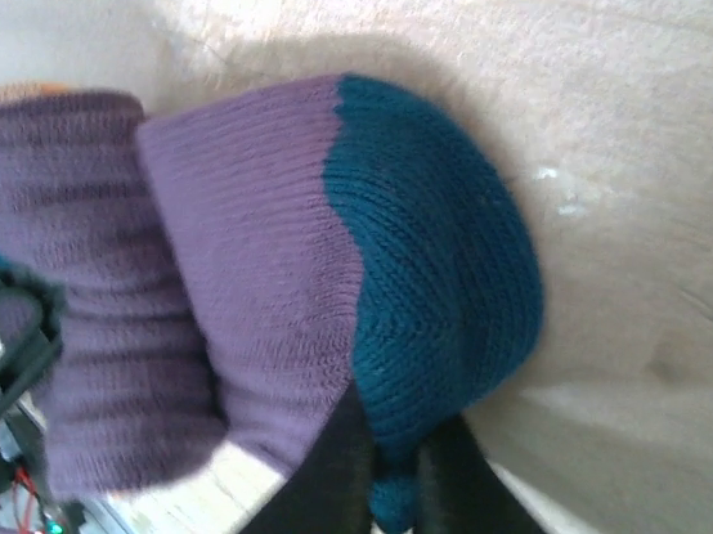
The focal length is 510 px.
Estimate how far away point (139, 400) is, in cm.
10.0
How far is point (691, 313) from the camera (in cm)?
6.3
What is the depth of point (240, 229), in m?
0.092
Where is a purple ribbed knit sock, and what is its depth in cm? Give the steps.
Position in the image: (70, 212)
Edges: (47, 97), (145, 485)
Apparent span = √((145 − 47)² + (485 − 97)²) = 400 px
True span ≈ 7.8 cm
Distance from the camera = focal length × true span ÷ apparent span = 510 × 7.8 ÷ 400 = 9.9 cm
